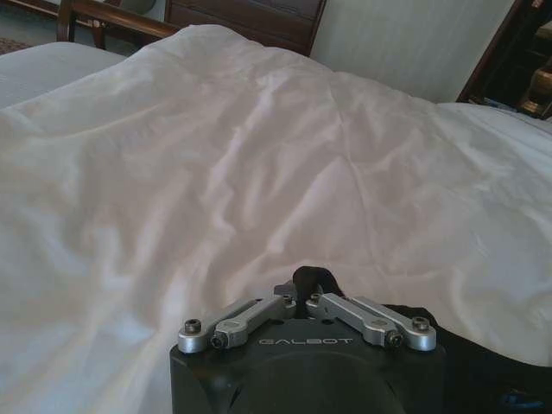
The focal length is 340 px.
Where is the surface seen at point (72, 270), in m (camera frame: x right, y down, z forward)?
(-0.157, 0.049, 0.261)

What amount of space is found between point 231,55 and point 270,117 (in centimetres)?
46.9

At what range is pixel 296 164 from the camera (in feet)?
1.693

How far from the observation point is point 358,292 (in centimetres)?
33.0

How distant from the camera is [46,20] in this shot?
2.750m

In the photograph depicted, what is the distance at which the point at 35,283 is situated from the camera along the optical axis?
0.241 metres

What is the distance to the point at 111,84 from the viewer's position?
53.4 centimetres

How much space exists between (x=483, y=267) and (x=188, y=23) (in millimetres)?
2732

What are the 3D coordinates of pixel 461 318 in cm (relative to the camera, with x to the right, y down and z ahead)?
(18.9, 11.4, 34.4)

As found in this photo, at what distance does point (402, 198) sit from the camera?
524 mm

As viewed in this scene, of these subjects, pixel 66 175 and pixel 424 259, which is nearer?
pixel 66 175

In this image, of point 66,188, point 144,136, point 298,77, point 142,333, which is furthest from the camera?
point 298,77

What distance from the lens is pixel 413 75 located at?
125.26 inches

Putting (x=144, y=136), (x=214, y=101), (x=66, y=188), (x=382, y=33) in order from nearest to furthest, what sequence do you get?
(x=66, y=188) < (x=144, y=136) < (x=214, y=101) < (x=382, y=33)

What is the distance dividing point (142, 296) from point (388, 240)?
0.955ft

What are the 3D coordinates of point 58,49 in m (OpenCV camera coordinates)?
(-0.715, -0.517, 1.122)

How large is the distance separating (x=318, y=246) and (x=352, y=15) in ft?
10.231

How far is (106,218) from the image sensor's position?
0.315m

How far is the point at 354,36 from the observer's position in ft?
9.890

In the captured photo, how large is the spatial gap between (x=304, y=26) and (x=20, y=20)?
83.76 inches

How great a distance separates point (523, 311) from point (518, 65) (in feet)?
10.660

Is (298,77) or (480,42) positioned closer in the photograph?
(298,77)

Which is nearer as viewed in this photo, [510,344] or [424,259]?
[510,344]
